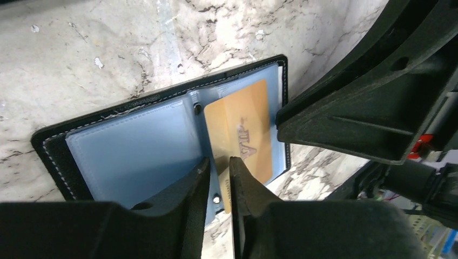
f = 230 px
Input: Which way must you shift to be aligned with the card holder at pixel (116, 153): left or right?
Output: That's left.
